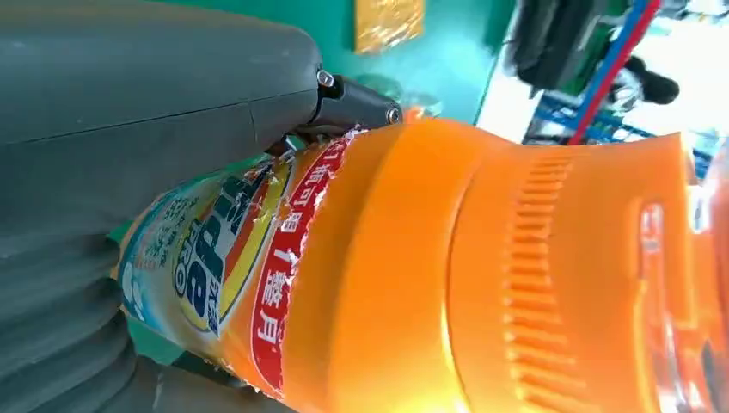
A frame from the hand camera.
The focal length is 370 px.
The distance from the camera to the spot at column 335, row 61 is 371 millimetres.
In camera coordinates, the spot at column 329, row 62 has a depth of 365 millimetres.
